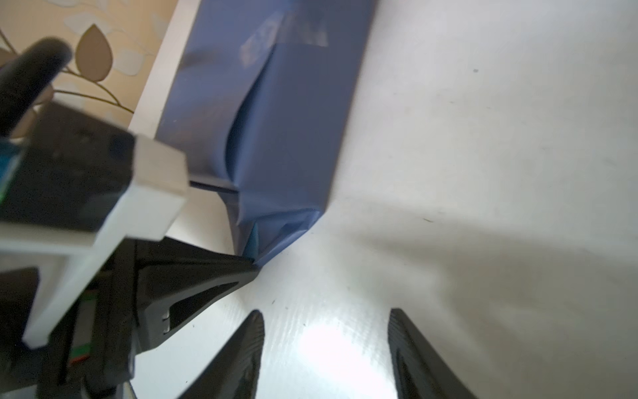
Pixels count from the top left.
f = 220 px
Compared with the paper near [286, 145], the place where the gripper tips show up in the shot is lower.
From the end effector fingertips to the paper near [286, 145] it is 3.4 inches.
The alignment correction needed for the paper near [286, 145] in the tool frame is 0.8 inches left and 2.1 inches up.
